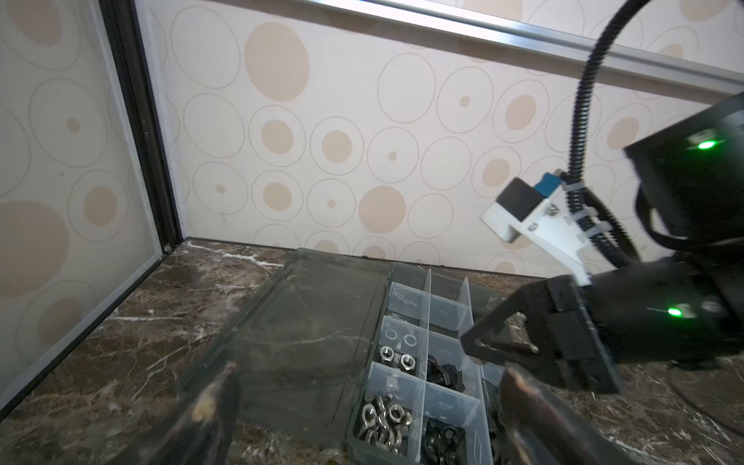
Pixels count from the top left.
### gap between jaw tips and the silver nut at <407, 359>?
a) 312mm b) 151mm
a

### I want to know the distance between the gripper fingertips and the grey organizer box at <424, 315>.
a) 332mm b) 553mm
a

### distance left right from fingers to the lid at <298, 340>?
a) right by 102mm b) left by 102mm
b

### How far forward until the jaws are level with the lid at <298, 340>?
a) 209mm b) 139mm
a

